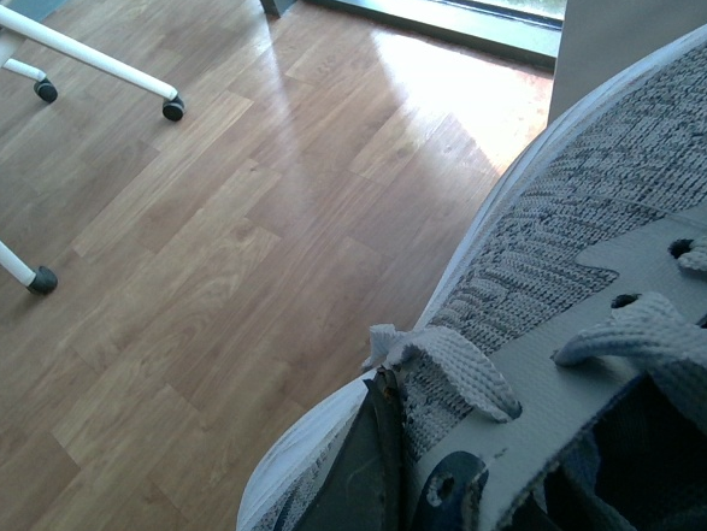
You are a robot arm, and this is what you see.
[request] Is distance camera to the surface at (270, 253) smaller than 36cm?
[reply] No
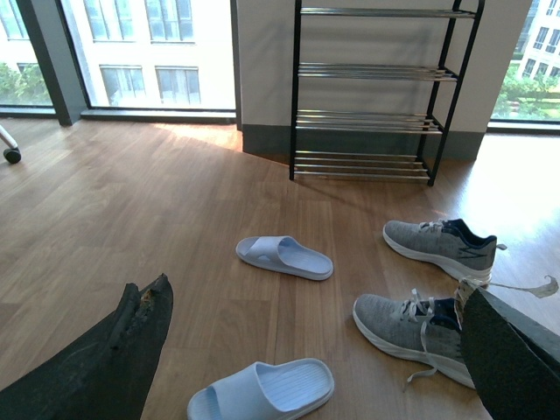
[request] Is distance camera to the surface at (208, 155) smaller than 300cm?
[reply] Yes
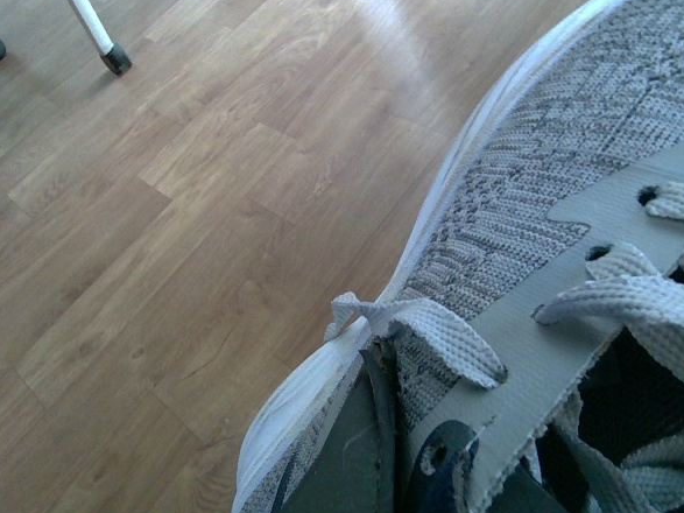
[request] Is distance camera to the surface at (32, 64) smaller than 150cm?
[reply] Yes
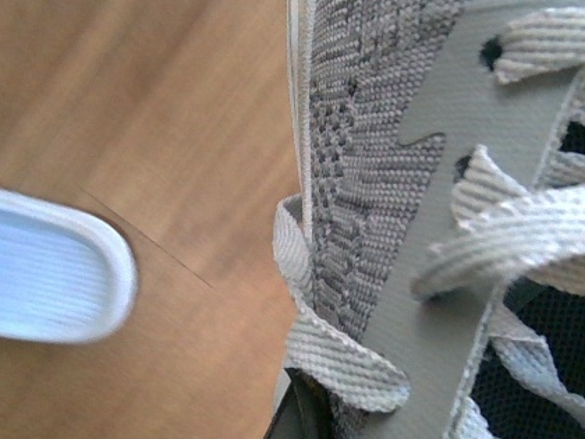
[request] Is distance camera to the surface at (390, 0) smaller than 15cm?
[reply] Yes
